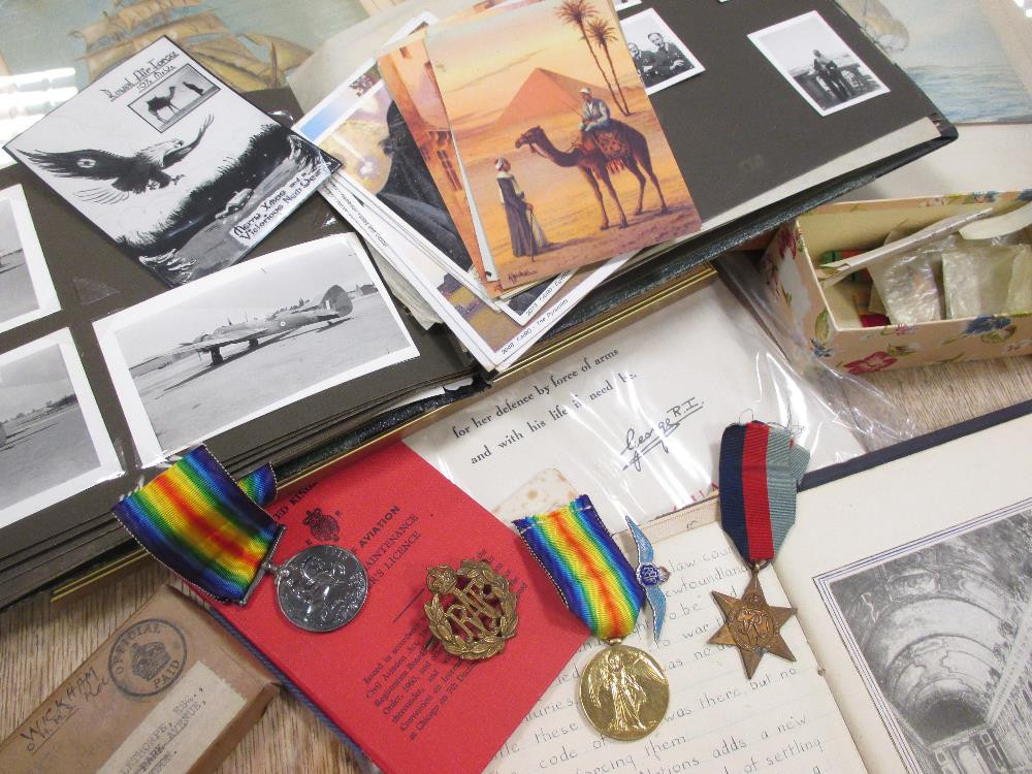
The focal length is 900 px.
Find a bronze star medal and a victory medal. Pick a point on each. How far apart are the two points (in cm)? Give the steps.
Bronze star medal: pixel (758, 530), depth ≈ 39.7 cm
Victory medal: pixel (606, 613), depth ≈ 38.0 cm
Offset in the image plane ≈ 7.6 cm
Depth offset = 39.7 - 38.0 = 1.7 cm
Straight-line distance = sqrt(offset in the image plane^2 + depth offset^2) = sqrt(7.6^2 + 1.7^2) = 7.8 cm
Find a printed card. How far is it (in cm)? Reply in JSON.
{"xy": [172, 162], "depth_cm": 41.1}
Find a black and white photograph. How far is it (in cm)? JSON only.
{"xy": [250, 343], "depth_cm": 38.7}
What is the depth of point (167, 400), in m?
0.37
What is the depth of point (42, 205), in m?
0.41
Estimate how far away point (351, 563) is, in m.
0.39
